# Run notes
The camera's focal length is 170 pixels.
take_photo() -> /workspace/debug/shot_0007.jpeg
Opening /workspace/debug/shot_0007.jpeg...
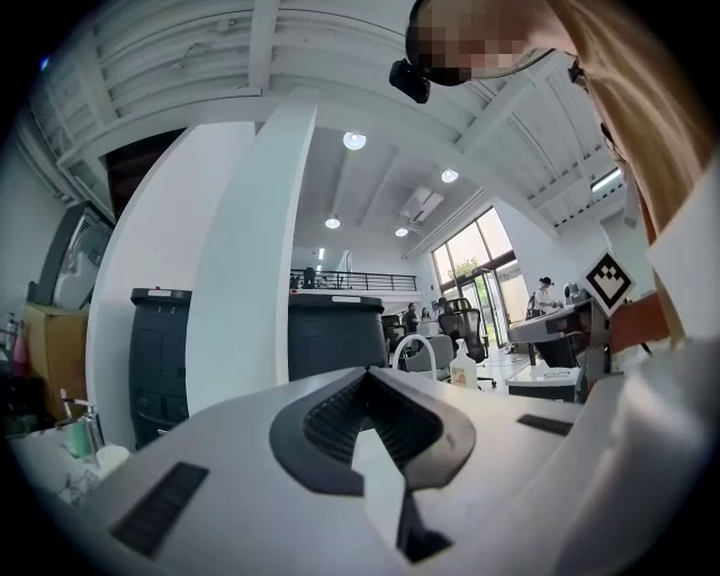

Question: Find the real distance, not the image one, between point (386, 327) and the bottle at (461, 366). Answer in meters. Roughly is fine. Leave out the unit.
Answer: 1.6

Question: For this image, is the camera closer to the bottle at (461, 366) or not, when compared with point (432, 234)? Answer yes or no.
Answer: yes

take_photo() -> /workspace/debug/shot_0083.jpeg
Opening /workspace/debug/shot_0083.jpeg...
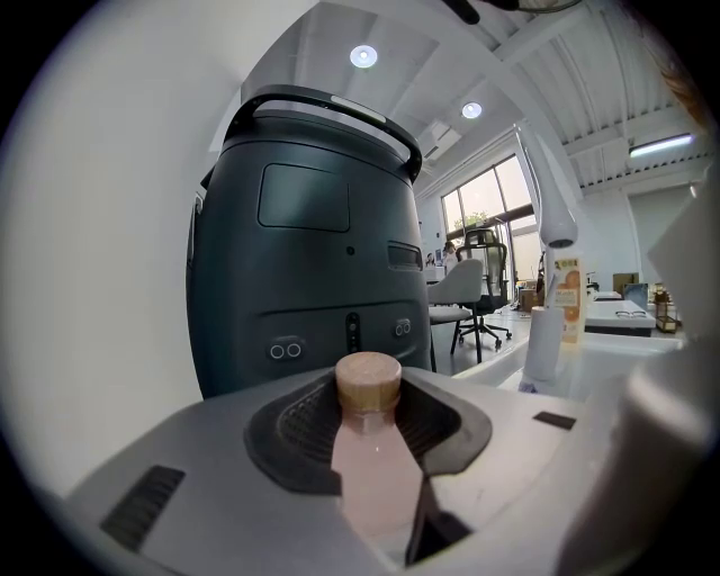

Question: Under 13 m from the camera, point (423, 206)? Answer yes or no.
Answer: yes

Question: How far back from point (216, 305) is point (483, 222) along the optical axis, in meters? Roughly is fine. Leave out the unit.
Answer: 4.1

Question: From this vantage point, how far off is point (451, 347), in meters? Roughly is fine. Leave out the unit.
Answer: 1.5

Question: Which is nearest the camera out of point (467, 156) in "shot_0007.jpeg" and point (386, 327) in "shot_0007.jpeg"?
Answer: point (467, 156) in "shot_0007.jpeg"

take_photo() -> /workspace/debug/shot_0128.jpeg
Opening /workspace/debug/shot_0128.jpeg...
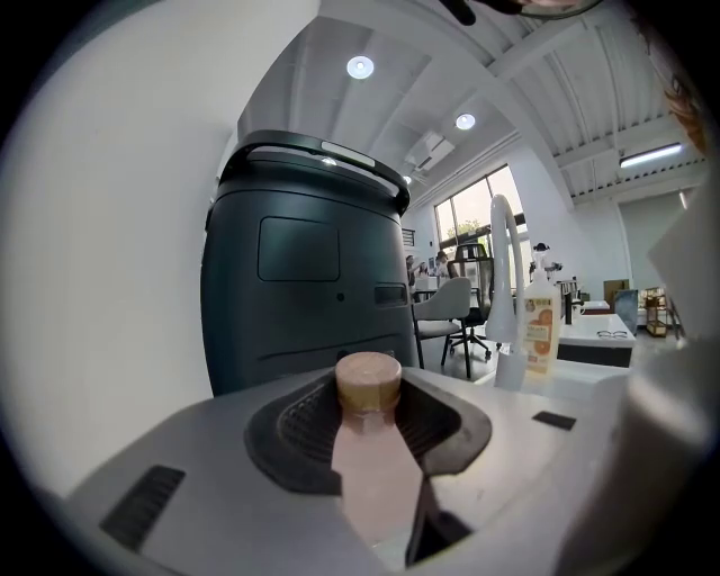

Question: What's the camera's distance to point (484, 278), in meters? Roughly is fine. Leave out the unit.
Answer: 1.5

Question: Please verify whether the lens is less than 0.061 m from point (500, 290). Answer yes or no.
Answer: no

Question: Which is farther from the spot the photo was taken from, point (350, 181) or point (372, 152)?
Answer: point (372, 152)

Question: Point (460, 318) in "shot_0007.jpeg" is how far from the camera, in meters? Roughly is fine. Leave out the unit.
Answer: 1.9

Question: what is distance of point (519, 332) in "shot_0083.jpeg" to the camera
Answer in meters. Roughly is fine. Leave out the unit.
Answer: 1.8

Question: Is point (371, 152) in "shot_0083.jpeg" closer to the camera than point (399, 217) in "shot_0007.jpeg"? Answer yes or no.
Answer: yes

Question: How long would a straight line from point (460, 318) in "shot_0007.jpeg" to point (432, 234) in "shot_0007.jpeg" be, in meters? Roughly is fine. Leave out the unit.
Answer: 4.5

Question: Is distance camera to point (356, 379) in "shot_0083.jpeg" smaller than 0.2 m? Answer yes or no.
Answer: yes

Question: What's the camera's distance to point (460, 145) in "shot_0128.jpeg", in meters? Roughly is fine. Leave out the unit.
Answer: 3.6

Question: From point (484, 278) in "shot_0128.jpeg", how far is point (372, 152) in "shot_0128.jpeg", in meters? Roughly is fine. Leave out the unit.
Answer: 4.7

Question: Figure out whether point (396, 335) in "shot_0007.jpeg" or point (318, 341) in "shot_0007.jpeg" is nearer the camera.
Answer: point (318, 341) in "shot_0007.jpeg"

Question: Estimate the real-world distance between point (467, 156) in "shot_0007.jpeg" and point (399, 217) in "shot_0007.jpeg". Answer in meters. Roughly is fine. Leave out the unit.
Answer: 4.5

